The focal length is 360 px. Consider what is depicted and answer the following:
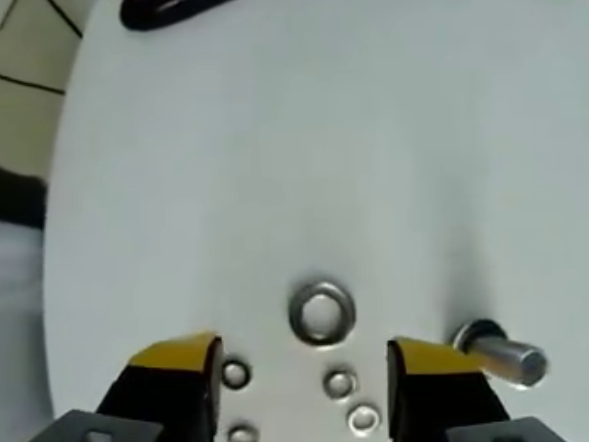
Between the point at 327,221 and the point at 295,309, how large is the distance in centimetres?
5.1

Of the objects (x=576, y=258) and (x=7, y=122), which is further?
(x=7, y=122)

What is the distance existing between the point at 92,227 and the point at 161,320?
7.6 centimetres

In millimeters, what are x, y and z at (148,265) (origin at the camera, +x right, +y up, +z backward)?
(-86, -27, -199)

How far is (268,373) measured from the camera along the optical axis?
0.600 ft

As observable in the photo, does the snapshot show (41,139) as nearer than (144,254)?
No

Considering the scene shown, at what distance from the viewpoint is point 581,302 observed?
0.174 meters

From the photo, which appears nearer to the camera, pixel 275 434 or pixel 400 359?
pixel 400 359

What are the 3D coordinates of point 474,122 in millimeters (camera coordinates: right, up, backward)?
(114, 59, -200)

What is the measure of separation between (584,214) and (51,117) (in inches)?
55.79

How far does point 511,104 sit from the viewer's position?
201mm

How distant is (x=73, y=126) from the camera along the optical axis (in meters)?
0.222

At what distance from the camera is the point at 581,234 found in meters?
0.182

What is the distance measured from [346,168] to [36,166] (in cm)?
124.4

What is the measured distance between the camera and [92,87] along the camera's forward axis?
227 mm

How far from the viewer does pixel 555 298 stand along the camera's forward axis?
176mm

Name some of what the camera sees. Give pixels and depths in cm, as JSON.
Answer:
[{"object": "white worktop", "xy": [412, 110], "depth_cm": 20.4}, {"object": "upright steel bolt", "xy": [505, 358], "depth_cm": 12.5}]

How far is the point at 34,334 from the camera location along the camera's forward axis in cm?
20.0
